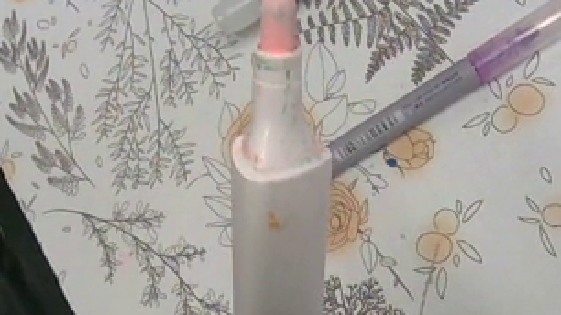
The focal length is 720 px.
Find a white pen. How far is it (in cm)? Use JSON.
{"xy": [279, 156], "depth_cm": 8.1}
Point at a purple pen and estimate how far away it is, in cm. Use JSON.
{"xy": [556, 19], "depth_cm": 24.6}
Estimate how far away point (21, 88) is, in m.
0.349
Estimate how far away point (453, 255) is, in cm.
25.3
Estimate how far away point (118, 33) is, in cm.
33.1
